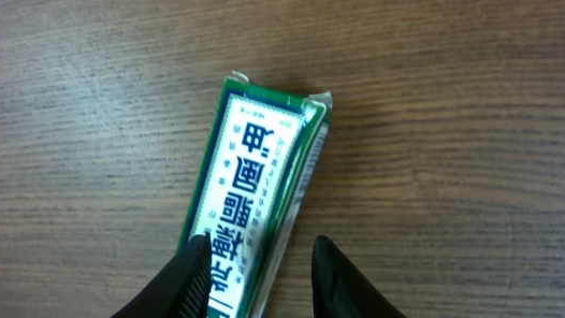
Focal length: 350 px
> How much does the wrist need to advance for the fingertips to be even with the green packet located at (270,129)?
1.7 cm.
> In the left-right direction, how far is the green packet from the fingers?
Right by 0.3 cm.
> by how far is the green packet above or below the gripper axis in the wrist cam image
Up by 2.9 cm.
